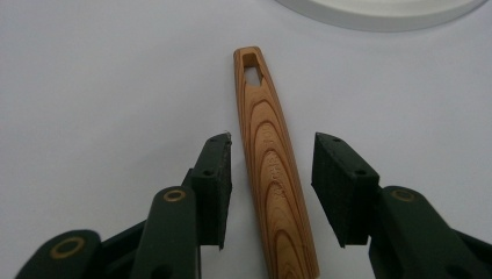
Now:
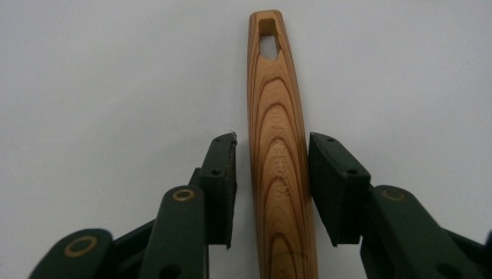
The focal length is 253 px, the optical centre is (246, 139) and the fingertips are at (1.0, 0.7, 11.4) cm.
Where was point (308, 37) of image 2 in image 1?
[285, 72]
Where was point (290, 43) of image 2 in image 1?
[271, 73]
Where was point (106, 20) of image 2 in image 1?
[102, 54]
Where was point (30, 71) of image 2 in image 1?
[29, 98]
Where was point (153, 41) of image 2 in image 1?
[145, 73]
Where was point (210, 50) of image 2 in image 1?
[198, 82]
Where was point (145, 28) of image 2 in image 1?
[138, 62]
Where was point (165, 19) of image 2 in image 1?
[157, 54]
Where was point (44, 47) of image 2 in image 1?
[43, 77]
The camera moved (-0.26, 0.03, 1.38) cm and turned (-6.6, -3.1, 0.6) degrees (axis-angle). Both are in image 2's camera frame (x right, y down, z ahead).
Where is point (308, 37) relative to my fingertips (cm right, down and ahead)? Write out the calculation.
Same point in image 1: (285, 72)
Lens distortion: small
Without the rotation = (285, 72) rotated by (6.6, 3.1, -0.6) degrees = (300, 38)
Disparity in x = 300 - 308 = -8 px, too small to triangulate
Depth by eye ~ 12.2 cm
Right of the camera = (x - centre x) * depth / focal length = (308 - 246) * 12.2 / 253 = 3.0 cm
Down from the camera = (y - centre y) * depth / focal length = (37 - 139) * 12.2 / 253 = -4.9 cm
From the fingertips = (right, down, depth) - fingertips = (3.0, -4.9, 12.2) - (1.0, 0.7, 11.4) = (2.0, -5.6, 0.8) cm
Between the fingers? no
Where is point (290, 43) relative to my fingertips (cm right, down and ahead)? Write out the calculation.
Same point in image 1: (271, 73)
Lens distortion: small
Without the rotation = (271, 73) rotated by (6.6, 3.1, -0.6) degrees = (285, 40)
Disparity in x = 285 - 290 = -5 px, too small to triangulate
Depth by eye ~ 12.2 cm
Right of the camera = (x - centre x) * depth / focal length = (290 - 246) * 12.2 / 253 = 2.1 cm
Down from the camera = (y - centre y) * depth / focal length = (43 - 139) * 12.2 / 253 = -4.6 cm
From the fingertips = (right, down, depth) - fingertips = (2.1, -4.6, 12.2) - (1.0, 0.7, 11.4) = (1.1, -5.3, 0.8) cm
Between the fingers? no
